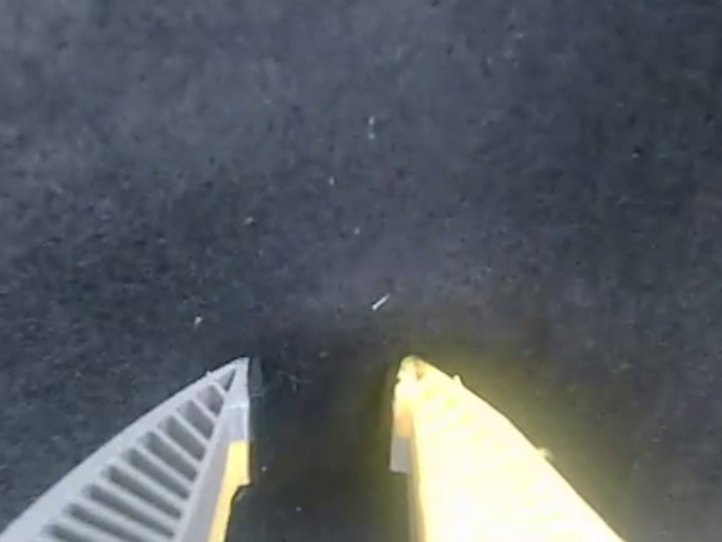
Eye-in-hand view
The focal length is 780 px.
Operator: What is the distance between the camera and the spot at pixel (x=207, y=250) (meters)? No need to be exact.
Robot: Roughly 0.12 meters from the viewpoint.
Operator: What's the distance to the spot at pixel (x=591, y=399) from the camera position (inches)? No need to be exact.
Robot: Somewhere near 5 inches.
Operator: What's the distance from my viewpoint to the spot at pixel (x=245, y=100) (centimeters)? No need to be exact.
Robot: 11 centimeters.
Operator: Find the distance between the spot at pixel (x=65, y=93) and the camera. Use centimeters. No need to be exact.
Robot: Looks like 11 centimeters.
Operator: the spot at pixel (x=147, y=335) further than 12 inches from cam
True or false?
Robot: false
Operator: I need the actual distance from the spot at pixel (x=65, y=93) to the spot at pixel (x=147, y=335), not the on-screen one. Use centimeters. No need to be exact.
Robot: Around 4 centimeters, point to point.
